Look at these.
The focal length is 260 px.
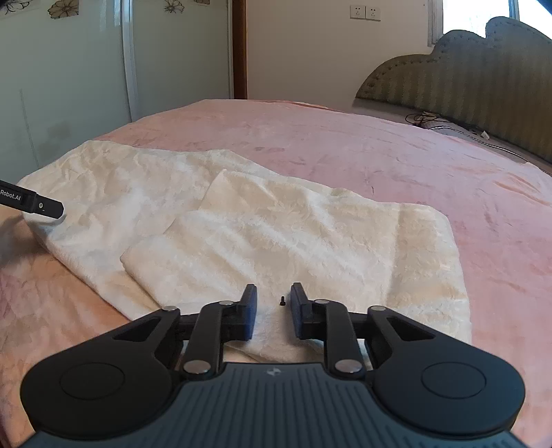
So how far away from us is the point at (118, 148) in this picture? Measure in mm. Close to 346 millimetres.
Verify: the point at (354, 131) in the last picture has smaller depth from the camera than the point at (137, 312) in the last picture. No
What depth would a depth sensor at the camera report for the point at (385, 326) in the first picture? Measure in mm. The depth is 76 millimetres.
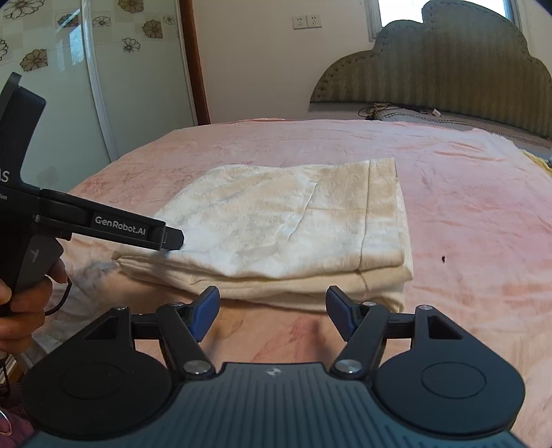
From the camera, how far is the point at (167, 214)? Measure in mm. Roughly 295 millimetres from the viewpoint.
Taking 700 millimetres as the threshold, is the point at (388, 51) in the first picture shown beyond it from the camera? Yes
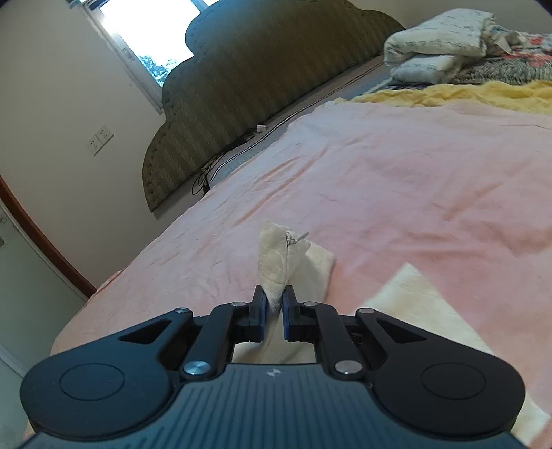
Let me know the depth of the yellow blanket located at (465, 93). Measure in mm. That's 328 millimetres.
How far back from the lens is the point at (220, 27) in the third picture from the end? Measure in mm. That's 1185 millimetres.
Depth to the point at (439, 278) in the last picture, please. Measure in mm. Maybe 156 millimetres.
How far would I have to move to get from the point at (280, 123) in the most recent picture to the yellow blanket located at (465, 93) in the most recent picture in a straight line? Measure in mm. Roughly 857 millimetres.
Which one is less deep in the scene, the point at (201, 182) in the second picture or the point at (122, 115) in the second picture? Pretty sure it's the point at (201, 182) in the second picture.
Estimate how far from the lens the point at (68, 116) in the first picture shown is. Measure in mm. It's 632 millimetres away.
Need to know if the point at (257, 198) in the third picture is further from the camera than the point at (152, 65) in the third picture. No
